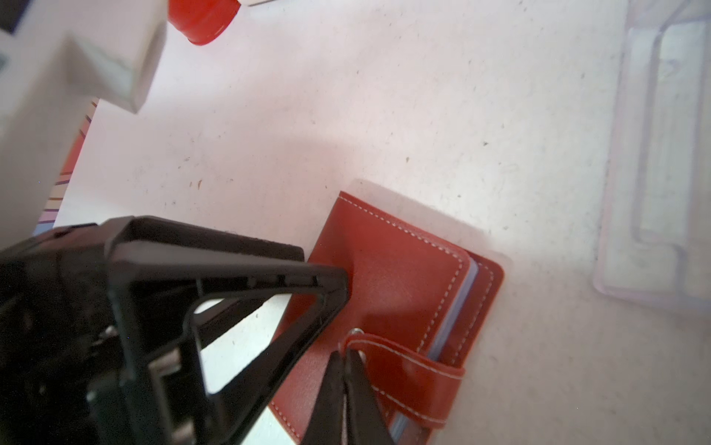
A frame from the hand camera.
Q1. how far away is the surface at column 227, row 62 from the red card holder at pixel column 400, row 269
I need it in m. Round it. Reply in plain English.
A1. distance from the red card holder at pixel column 400, row 269 to the surface at column 227, row 62 is roughly 0.24 m

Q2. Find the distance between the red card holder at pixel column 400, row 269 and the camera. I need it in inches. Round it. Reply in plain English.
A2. From the lens, the red card holder at pixel column 400, row 269 is about 4 in away.

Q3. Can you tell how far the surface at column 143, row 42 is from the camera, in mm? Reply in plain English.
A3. The distance between the lens and the surface at column 143, row 42 is 69 mm.

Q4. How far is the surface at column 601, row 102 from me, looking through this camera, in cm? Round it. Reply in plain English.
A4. The surface at column 601, row 102 appears at a camera distance of 10 cm.

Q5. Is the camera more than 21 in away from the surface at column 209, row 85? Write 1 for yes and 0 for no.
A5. 0

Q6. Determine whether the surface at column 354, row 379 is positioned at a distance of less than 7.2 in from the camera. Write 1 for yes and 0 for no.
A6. 1

